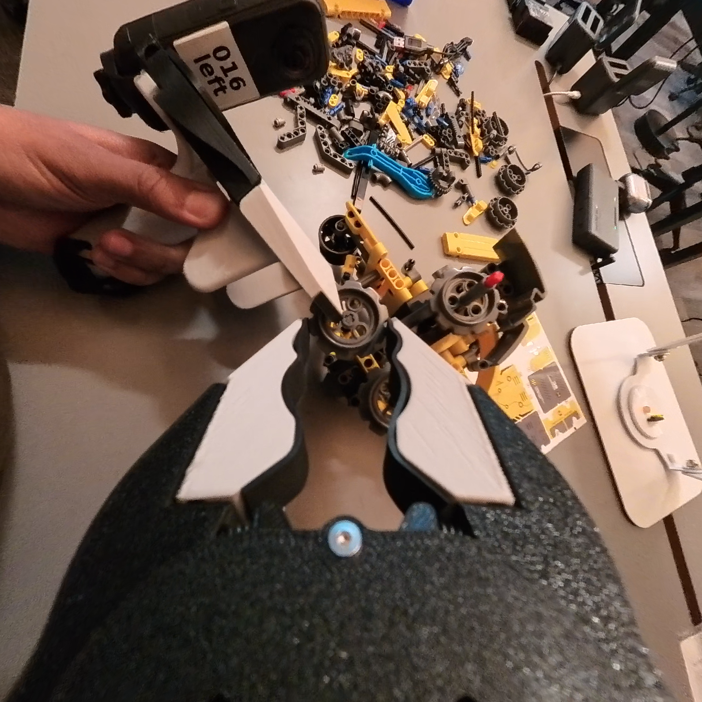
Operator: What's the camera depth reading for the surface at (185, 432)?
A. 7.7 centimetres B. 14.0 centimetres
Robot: A
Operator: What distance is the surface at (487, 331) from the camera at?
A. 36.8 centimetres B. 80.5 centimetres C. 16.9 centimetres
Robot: C
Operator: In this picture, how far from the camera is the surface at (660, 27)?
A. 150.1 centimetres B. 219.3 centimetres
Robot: A
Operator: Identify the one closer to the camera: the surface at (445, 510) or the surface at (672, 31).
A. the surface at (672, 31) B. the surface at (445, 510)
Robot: B
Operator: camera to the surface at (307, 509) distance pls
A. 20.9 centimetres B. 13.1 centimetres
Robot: A
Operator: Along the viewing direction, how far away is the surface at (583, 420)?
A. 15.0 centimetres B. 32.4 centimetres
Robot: B
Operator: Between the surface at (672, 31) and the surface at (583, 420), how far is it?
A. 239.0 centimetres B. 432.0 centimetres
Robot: B
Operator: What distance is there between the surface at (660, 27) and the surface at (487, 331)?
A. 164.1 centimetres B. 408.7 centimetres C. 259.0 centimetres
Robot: C
